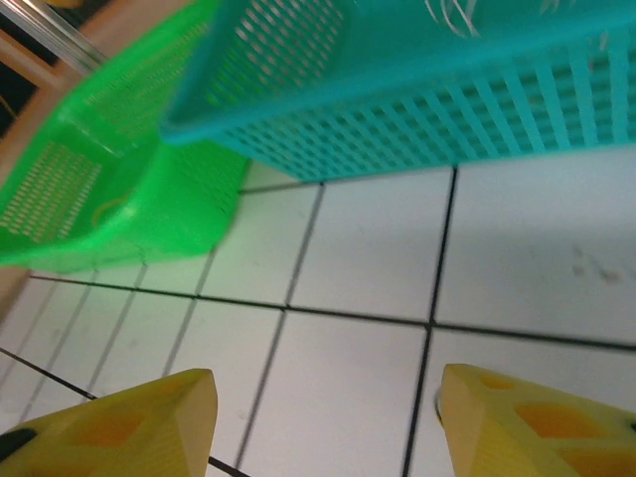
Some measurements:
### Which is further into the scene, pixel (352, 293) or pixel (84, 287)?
pixel (84, 287)

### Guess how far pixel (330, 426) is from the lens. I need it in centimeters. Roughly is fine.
21

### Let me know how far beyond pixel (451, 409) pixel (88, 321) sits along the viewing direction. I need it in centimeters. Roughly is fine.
32

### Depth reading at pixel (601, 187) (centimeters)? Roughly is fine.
18

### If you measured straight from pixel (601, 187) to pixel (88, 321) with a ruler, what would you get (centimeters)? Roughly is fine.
45

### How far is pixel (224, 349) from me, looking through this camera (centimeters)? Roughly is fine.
28

